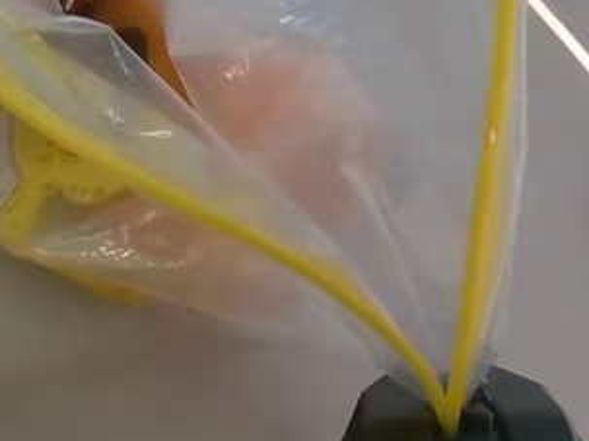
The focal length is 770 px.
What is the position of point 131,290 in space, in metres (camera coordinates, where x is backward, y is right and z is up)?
(-0.149, -0.031, -0.014)

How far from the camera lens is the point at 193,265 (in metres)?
0.131

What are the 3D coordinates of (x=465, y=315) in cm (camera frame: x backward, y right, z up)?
(-7.5, 1.7, -1.0)

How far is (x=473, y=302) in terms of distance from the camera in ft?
0.246

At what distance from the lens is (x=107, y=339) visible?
14.3 centimetres

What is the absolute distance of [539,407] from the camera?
7.0 cm

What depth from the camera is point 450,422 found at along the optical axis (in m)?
0.072

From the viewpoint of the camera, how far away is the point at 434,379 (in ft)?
0.245

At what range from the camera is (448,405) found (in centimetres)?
7.3

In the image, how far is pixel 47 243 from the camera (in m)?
0.127

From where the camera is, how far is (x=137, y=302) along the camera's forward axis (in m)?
0.151
